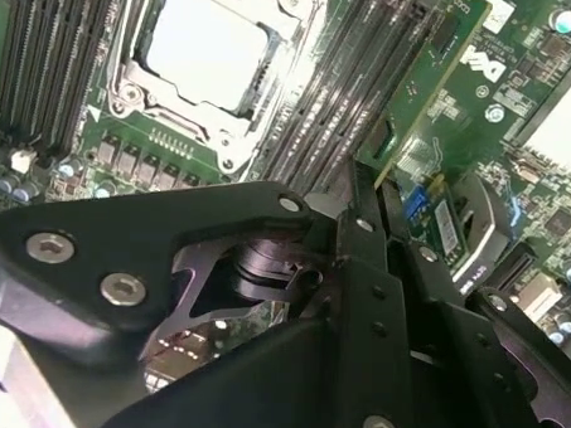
The distance from the camera to the silver chip near (207, 45) is 206 millimeters.
Side to side, the width of the silver chip near (207, 45) is about 45 millimeters.
